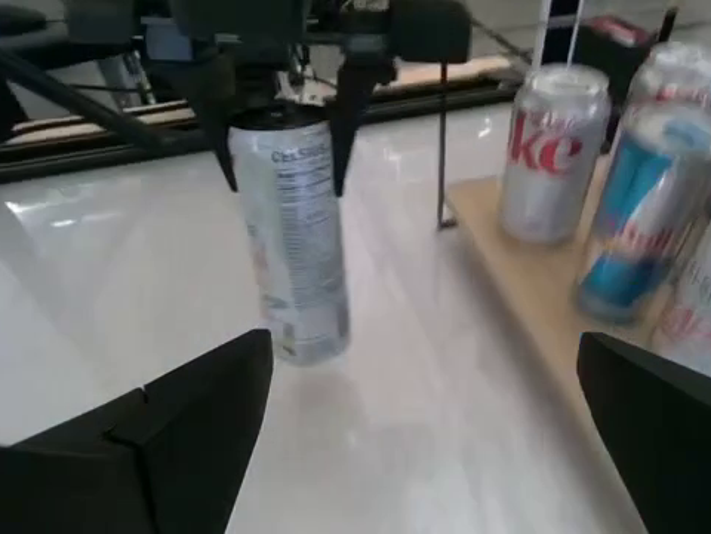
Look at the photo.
The depth of the Coke can @ (553, 149) is 318 mm.
As the crow flies, the Coke can @ (553, 149) to the blue can @ (645, 208) is 86 mm.
The vector from the surface at (54, 100) to the surface at (425, 205) has a length of 436 mm.
The surface at (640, 410) and the surface at (658, 232) are 218 mm apart.
From the surface at (639, 245) to the surface at (245, 165) it is 224 mm.
Comparing the blue can @ (645, 208) with the surface at (218, 192), the nearer to the camera is the blue can @ (645, 208).
